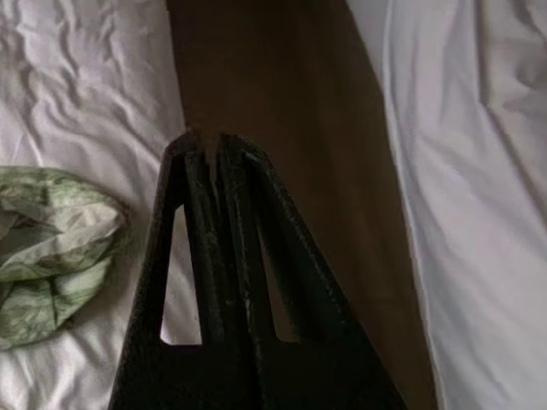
Say the depth of the spot at pixel (119, 306).
a: 43.7 centimetres
b: 71.8 centimetres
Answer:
b
Say the depth of the spot at pixel (197, 114).
a: 468.6 centimetres
b: 172.2 centimetres
c: 104.4 centimetres
d: 284.1 centimetres
Answer:
b
Say the depth of the spot at pixel (349, 183).
a: 180.3 centimetres
b: 261.2 centimetres
Answer:
a
Say the depth of the spot at pixel (531, 402).
a: 103.3 centimetres
b: 214.3 centimetres
Answer:
a
Say the depth of the spot at pixel (73, 346).
a: 67.5 centimetres
b: 96.5 centimetres
Answer:
a
Say the depth of the spot at pixel (75, 24).
a: 154.8 centimetres
b: 50.7 centimetres
c: 29.0 centimetres
d: 88.6 centimetres
Answer:
d
So how far away from us is the spot at pixel (513, 241) in this picture?
a: 479.4 centimetres
b: 106.4 centimetres
c: 225.9 centimetres
Answer:
b
